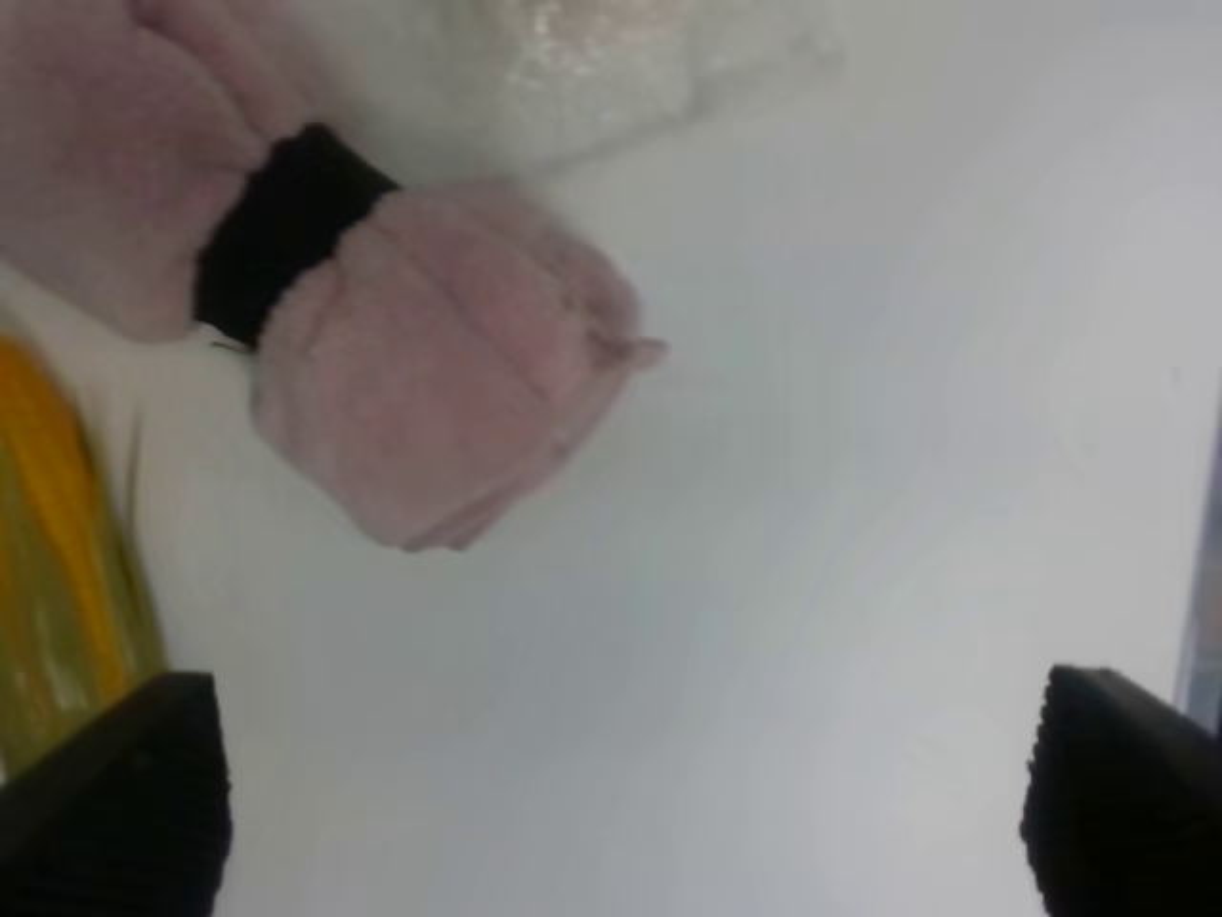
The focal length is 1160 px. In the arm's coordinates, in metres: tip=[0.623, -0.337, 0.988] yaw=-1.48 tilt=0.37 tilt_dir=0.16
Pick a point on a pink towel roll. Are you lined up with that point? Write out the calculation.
Pink towel roll: at (443, 342)
Spot straight below the gripper: (618, 534)
Offset right in the image ≈ -0.041 m
Offset up in the image ≈ 0.052 m
Image right, in the arm's axes = (cos(yaw), sin(yaw)) = (cos(-1.48), sin(-1.48)) = (0.091, -0.996)
Image up, in the arm's axes = (-sin(yaw), cos(yaw)) = (0.996, 0.091)
Move = offset right × image right + offset up × image up = -0.041 × (0.091, -0.996) + 0.052 × (0.996, 0.091) = (0.048, 0.046) m
Goal = tip + move = (0.623, -0.337) + (0.048, 0.046) = (0.671, -0.291) m
Length of the move = √(0.048² + 0.046²) = 0.066 m
Lined up (within 0.02 m)? 0.066 ≥ 0.02, so no
